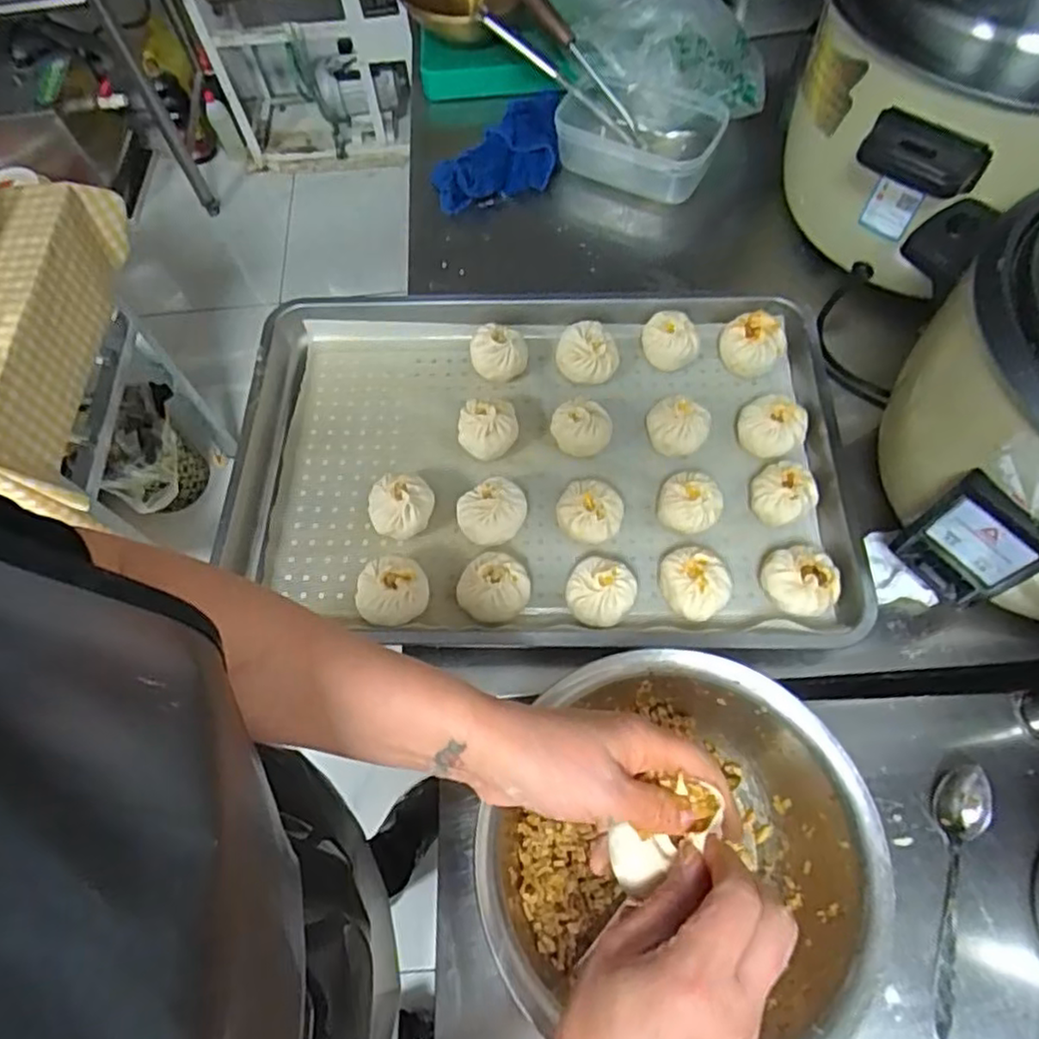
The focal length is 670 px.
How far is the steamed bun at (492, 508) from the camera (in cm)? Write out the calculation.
Opposite edges: (455, 512), (527, 512)
Physical size ≈ 6.9 cm
Size in pixels = 527 - 455 = 72 px
Depth = focal length · physical size / size in pixels = 670 · 6.9 / 72 = 64.2 cm
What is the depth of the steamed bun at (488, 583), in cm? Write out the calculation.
Opposite edges: (455, 588), (531, 588)
Physical size ≈ 6.8 cm
Size in pixels = 531 - 455 = 76 px
Depth = focal length · physical size / size in pixels = 670 · 6.8 / 76 = 59.9 cm
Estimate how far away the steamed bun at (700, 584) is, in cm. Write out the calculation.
Opposite edges: (695, 545), (695, 623)
Physical size ≈ 6.9 cm
Size in pixels = 623 - 545 = 78 px
Depth = focal length · physical size / size in pixels = 670 · 6.9 / 78 = 59.3 cm
